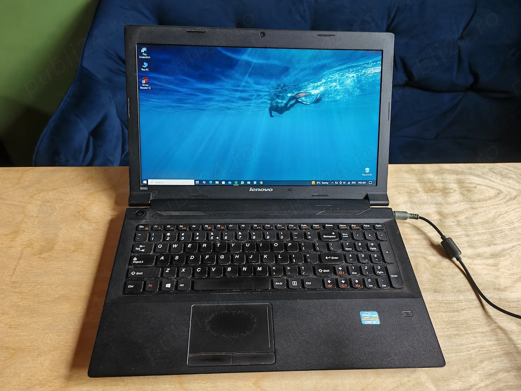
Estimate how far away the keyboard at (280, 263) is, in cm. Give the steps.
Edges: (129, 259), (394, 254)
Physical span ≈ 34.2 cm
Apparent span = √((394 - 129)² + (259 - 254)²) = 265 px
Focal length ≈ 390 px
Distance = focal length × physical span / apparent span = 390 × 34.2 / 265 = 50.3 cm
